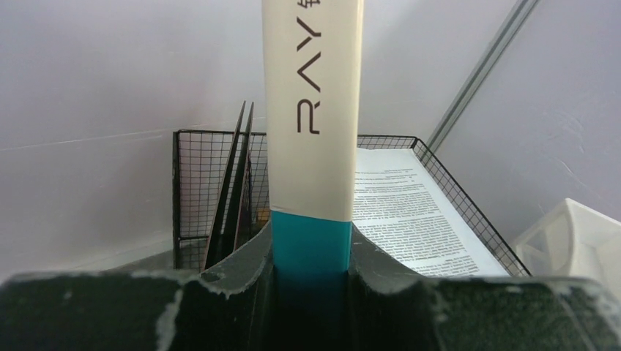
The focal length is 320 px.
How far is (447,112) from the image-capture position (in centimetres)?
82.5

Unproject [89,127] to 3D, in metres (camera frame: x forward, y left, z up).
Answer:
(0.372, 0.268, 0.058)

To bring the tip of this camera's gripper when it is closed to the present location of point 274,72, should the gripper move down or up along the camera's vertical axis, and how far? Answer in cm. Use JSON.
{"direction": "up", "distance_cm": 4.2}

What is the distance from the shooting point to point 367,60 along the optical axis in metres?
0.552

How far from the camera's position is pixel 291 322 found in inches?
3.61

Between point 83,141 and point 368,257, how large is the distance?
41.9 cm

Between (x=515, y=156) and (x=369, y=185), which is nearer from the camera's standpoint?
(x=369, y=185)

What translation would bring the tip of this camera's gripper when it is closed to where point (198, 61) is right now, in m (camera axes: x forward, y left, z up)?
(0.240, 0.142, 0.162)

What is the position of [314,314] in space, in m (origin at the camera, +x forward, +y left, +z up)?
(0.089, 0.000, -0.039)

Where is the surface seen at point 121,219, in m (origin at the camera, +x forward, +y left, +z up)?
(0.491, 0.302, -0.067)

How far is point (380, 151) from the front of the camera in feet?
1.796

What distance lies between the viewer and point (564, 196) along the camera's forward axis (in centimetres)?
67.2

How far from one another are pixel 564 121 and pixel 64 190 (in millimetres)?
879

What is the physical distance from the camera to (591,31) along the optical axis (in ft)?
1.917

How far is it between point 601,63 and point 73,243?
951mm

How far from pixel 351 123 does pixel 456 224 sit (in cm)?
44.7

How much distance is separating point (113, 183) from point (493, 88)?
0.793 m

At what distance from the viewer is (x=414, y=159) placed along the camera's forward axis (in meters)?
0.556

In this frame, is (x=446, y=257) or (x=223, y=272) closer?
(x=223, y=272)

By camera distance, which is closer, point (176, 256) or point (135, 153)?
point (135, 153)

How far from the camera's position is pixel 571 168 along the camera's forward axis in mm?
652

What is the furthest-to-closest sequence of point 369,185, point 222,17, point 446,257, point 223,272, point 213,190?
point 213,190
point 369,185
point 446,257
point 222,17
point 223,272

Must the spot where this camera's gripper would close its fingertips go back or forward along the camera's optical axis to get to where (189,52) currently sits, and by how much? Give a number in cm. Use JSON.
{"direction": "forward", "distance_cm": 22.7}

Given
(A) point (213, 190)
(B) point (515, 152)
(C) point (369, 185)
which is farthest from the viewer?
(B) point (515, 152)

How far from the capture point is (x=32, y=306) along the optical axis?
0.032 metres

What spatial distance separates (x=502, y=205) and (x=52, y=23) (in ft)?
2.917

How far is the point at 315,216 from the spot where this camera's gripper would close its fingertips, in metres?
0.070
